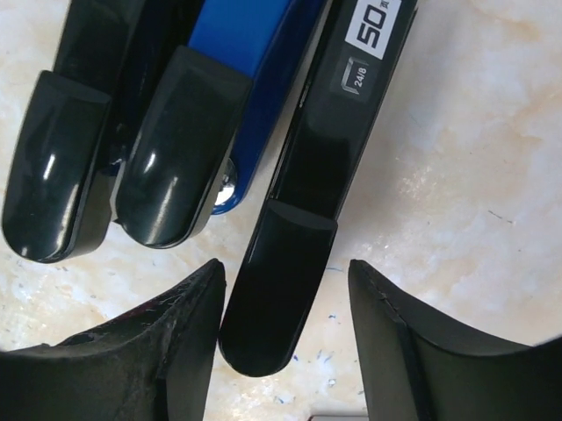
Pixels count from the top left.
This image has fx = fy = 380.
Depth estimate for point <374, 401>, please. Give it in cm. Answer in JSON.
Answer:
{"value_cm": 10.0}
Depth estimate for point <280, 317>, please. Give it in cm. Answer in JSON.
Answer:
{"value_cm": 12.8}
Depth estimate for point <271, 145>, please. Give it in cm. Answer in JSON.
Answer:
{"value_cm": 17.6}
Depth estimate for point <320, 109>, please. Give it in cm. Answer in JSON.
Answer:
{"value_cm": 12.1}
Depth estimate for point <545, 273>, please. Give it in cm. Answer in JSON.
Answer:
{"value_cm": 17.3}
